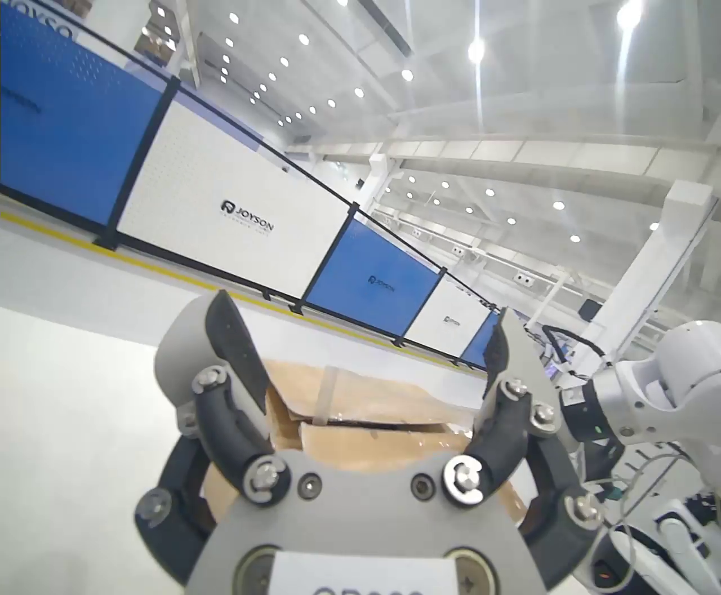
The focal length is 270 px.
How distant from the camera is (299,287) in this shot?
2514 millimetres

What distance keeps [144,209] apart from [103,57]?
0.854 m

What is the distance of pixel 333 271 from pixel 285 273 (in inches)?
18.03

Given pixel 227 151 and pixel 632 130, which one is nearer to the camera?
pixel 227 151

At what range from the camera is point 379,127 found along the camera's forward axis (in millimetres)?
8725

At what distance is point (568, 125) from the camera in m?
6.081

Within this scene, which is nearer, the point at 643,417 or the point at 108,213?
the point at 643,417

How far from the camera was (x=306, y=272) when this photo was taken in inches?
97.71

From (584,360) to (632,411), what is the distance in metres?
7.139

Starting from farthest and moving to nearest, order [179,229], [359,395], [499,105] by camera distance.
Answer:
[499,105]
[179,229]
[359,395]

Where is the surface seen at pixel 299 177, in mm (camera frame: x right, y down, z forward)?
(-536, -945, 2089)

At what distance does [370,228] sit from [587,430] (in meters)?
2.466

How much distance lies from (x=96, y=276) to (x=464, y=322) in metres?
3.854

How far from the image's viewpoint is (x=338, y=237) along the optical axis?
247.8 centimetres

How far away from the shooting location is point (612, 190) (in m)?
6.007

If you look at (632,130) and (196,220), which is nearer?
(196,220)

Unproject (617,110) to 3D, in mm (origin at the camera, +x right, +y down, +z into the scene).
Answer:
(5347, -4033, 5228)

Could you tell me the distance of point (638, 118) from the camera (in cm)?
510.4

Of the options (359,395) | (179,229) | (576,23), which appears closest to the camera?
(359,395)

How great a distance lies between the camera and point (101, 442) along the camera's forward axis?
10.93 inches

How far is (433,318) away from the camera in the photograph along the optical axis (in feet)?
11.696

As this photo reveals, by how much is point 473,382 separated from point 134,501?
4.219 meters

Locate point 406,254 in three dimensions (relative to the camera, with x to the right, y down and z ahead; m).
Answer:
(0.420, -0.466, 2.915)
